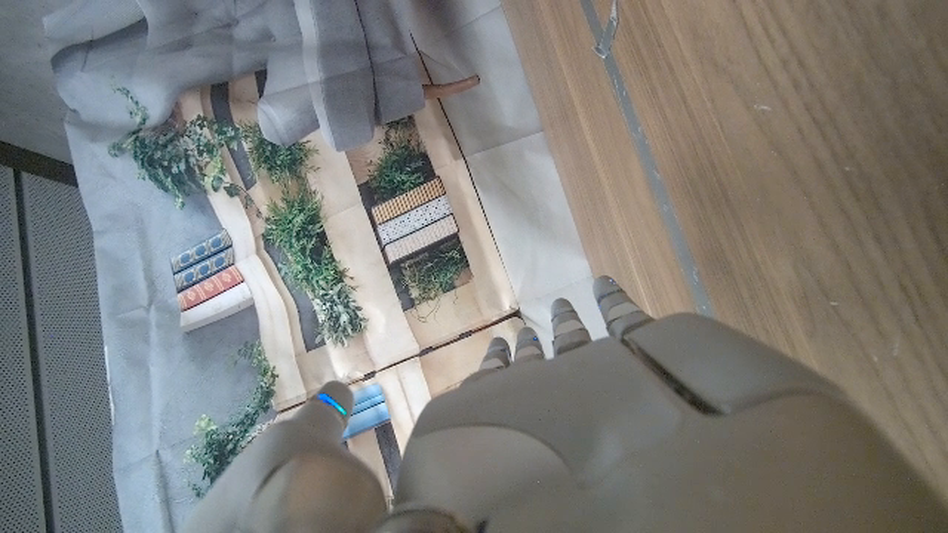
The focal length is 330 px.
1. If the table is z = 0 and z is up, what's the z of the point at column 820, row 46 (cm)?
It's 0.0 centimetres up.
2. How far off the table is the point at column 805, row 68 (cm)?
It's 0.0 centimetres up.
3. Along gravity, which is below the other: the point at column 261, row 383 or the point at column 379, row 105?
The point at column 379, row 105 is lower.
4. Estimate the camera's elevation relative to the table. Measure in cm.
It's 12.5 centimetres up.
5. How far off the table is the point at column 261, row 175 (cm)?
It's 46.5 centimetres up.
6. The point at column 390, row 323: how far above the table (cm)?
It's 32.4 centimetres up.
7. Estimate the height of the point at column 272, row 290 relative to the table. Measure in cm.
Its height is 51.2 centimetres.
